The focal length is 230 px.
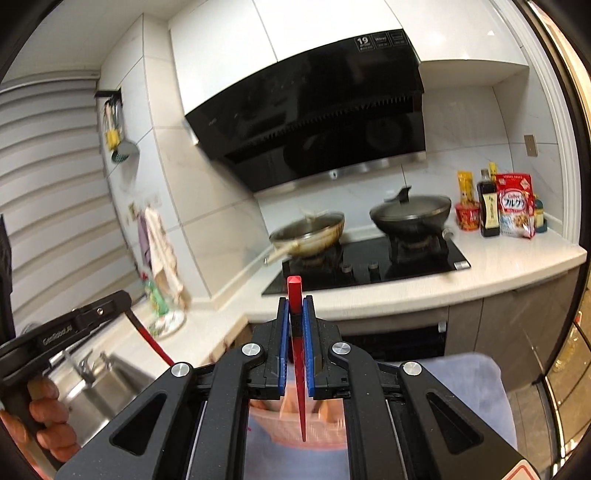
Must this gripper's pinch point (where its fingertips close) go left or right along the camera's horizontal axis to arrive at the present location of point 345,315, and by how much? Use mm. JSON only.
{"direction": "right", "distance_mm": 142}

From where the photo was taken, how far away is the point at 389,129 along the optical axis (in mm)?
791

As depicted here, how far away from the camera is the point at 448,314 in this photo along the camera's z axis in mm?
556

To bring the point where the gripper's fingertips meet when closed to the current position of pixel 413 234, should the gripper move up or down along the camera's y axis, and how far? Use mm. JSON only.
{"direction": "up", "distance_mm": 83}

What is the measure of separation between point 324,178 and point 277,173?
0.743ft

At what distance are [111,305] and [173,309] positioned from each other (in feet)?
3.04

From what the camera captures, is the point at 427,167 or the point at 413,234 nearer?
the point at 413,234

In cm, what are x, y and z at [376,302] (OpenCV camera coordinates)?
(22.5, 15.3, 60.9)

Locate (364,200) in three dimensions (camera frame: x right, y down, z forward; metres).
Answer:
(0.335, -0.235, 1.085)

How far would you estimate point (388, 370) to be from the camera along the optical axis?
6.9 centimetres

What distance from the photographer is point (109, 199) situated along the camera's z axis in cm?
84.3

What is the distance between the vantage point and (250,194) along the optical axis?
121.2cm

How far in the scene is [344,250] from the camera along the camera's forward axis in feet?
3.42

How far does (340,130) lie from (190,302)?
3.140 ft

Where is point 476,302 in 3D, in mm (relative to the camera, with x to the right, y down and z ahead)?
(532, 162, 512)

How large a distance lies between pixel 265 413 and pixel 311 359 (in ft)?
0.99

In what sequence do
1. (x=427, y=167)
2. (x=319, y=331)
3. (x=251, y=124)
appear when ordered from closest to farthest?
(x=319, y=331) → (x=251, y=124) → (x=427, y=167)

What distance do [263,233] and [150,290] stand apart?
0.68 m

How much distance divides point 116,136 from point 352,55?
933mm

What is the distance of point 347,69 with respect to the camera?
0.56 meters

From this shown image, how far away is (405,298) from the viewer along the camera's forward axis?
0.57 m

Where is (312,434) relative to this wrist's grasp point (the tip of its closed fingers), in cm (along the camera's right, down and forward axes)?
(2.4, 26.6, 15.2)

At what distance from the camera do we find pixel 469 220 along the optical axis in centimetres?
77.6

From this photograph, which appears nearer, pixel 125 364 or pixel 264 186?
pixel 125 364

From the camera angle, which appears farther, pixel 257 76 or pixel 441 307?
pixel 257 76

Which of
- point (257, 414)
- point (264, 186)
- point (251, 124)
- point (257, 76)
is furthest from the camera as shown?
point (264, 186)

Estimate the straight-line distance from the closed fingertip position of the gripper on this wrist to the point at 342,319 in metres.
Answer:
0.58
